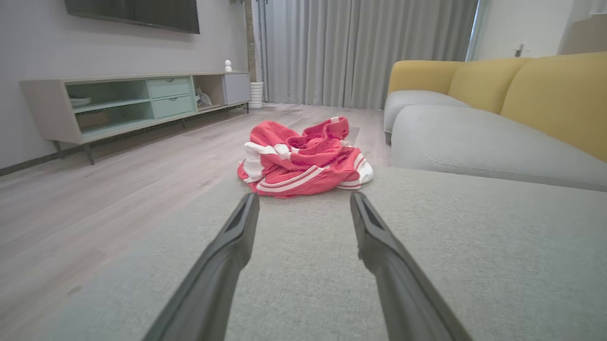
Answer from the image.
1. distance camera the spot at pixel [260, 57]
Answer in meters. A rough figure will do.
3.7 m
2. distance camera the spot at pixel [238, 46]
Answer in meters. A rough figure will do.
3.1 m
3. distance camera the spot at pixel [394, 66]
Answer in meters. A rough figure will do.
2.6 m
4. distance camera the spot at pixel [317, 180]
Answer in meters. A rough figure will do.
0.3 m
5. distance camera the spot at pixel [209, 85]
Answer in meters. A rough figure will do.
2.5 m
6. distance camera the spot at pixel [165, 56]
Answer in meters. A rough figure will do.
2.1 m
